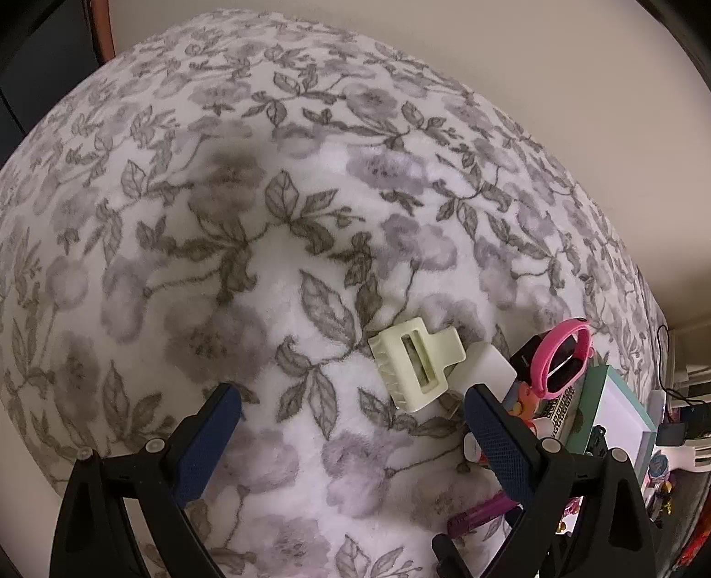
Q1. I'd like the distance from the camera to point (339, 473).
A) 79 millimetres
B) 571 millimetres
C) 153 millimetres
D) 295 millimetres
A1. C)

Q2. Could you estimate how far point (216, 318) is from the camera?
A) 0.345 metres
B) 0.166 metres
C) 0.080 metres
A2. B)

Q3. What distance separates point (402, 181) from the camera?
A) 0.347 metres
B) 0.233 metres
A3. B)

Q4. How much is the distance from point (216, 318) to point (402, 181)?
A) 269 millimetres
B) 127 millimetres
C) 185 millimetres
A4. C)

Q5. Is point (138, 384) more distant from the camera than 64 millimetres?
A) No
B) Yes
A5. B)

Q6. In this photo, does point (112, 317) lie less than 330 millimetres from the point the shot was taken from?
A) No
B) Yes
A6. B)

